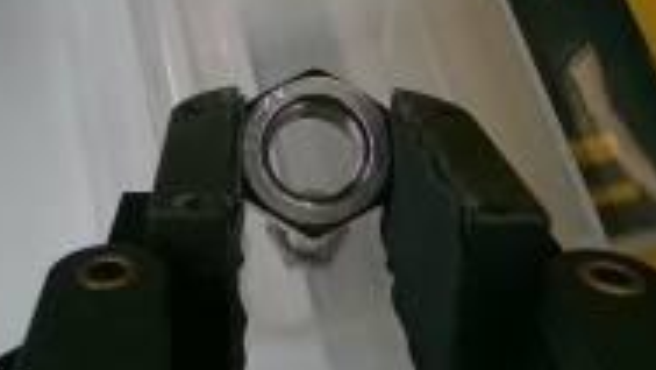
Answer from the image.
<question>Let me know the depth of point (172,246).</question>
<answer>Close to 7.9 cm.</answer>
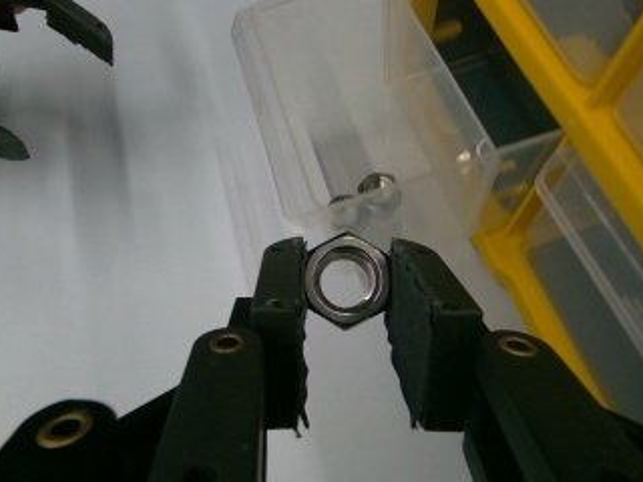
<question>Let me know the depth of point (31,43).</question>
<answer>Close to 37.3 cm.</answer>
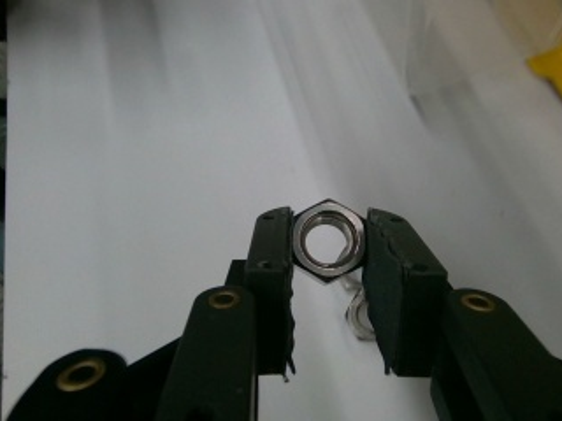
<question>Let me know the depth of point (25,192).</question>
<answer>Close to 23.9 cm.</answer>
